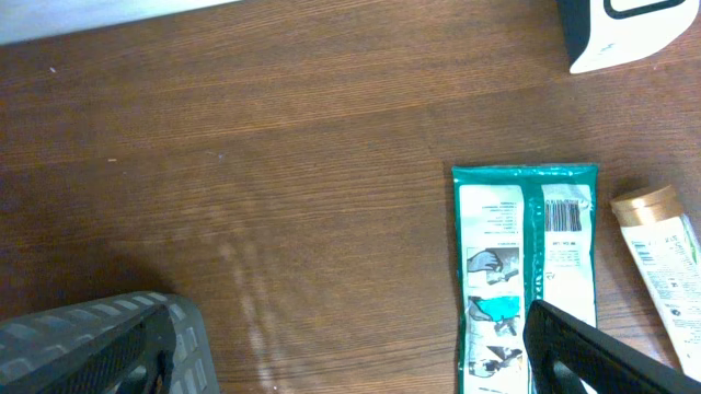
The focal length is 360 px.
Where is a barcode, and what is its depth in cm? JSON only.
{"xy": [563, 220], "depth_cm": 34.6}
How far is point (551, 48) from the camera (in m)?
0.37
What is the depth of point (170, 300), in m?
0.34
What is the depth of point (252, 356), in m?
0.38
